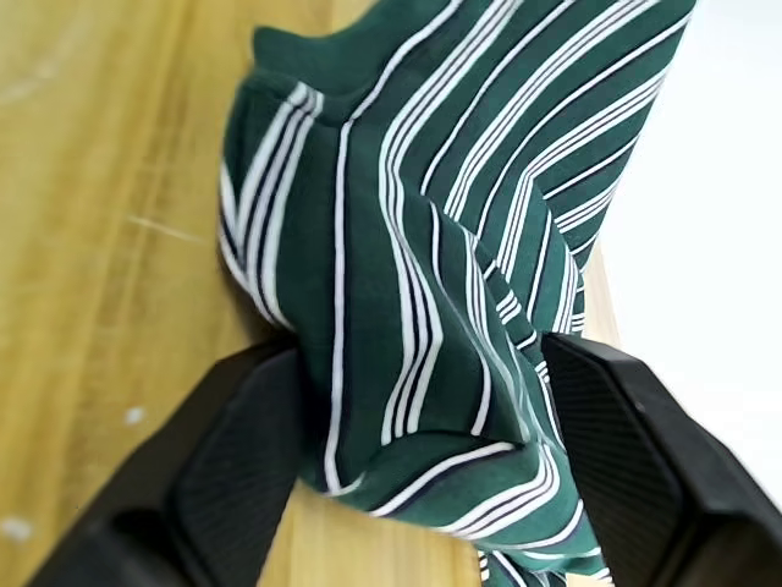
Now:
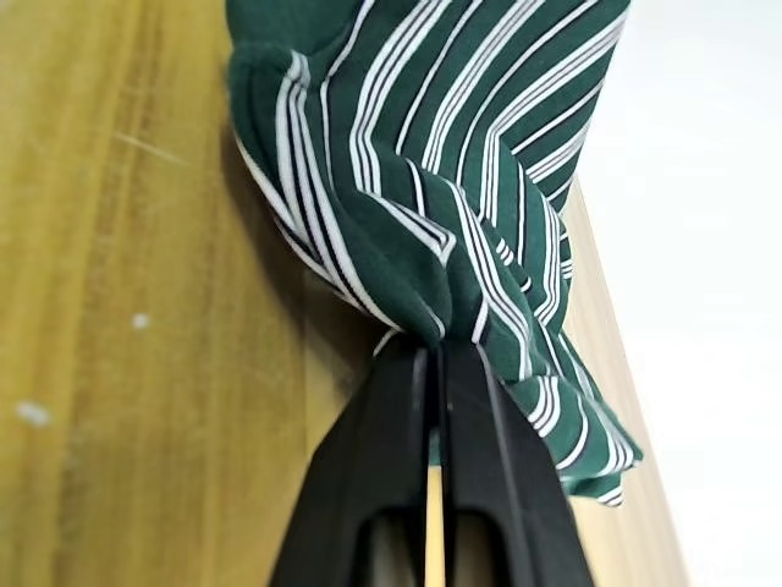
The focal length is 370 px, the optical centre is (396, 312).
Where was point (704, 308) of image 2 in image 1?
[735, 360]
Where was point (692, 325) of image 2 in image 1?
[721, 377]
